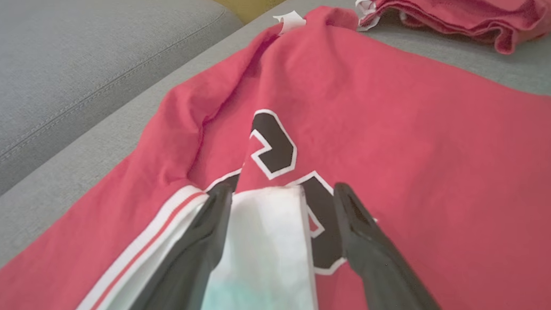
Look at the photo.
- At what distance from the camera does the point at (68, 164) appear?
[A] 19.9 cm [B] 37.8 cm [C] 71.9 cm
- A
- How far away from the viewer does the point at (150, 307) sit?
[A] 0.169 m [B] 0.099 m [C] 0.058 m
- C
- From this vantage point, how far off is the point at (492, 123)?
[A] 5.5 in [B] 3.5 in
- A
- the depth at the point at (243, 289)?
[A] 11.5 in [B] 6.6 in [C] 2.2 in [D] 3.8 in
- D
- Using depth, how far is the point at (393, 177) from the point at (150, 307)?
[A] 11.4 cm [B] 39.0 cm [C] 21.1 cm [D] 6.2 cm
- A
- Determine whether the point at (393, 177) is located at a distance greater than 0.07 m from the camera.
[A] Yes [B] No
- A
